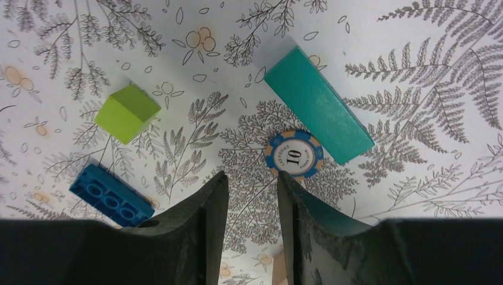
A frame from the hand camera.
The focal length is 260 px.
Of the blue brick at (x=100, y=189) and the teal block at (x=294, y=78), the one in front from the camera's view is the teal block.
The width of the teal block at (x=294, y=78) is 2.5 centimetres.
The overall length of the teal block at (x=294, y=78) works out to 7.5 centimetres.
